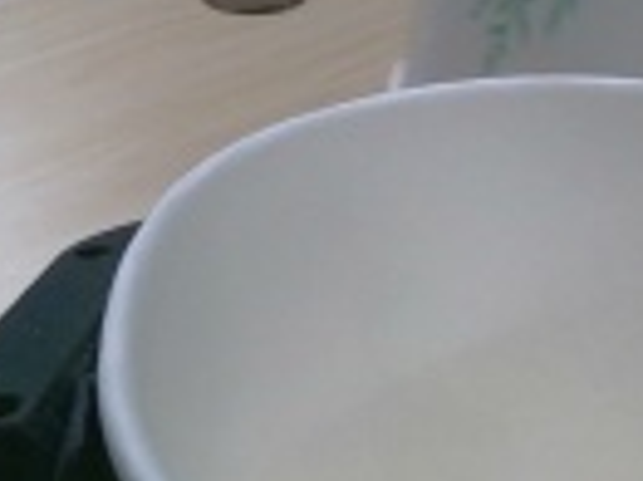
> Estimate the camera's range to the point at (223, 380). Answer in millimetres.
89 mm
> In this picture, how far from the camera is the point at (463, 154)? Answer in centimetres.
9.6 cm
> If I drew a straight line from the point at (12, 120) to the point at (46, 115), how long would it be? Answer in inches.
0.5 in
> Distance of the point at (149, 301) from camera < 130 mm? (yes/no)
yes
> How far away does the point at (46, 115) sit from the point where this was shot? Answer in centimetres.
40.8 cm
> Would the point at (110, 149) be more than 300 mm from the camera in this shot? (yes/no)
yes
